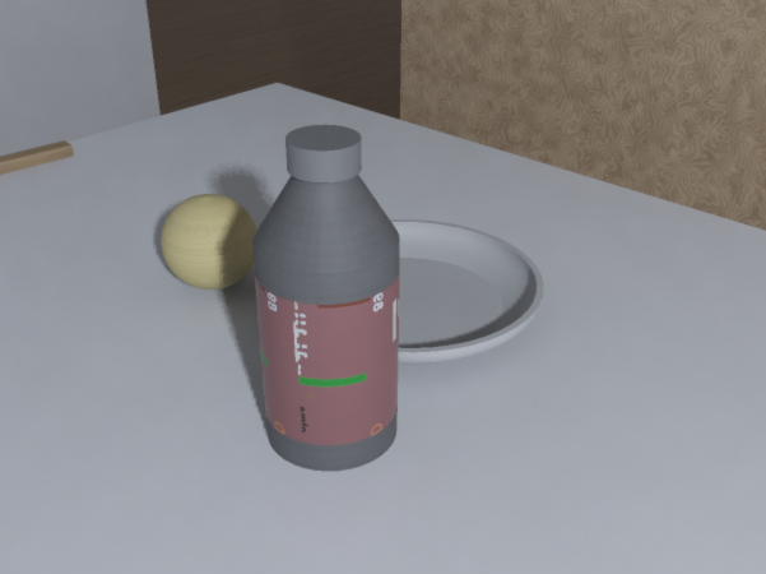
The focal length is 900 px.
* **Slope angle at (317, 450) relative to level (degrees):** 90°
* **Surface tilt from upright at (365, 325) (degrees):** 0°
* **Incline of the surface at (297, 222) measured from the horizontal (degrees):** 58°
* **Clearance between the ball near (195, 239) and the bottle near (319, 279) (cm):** 10.2 cm
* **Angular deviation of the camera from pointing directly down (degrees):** 61°
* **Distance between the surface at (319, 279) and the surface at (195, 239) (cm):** 17.7 cm
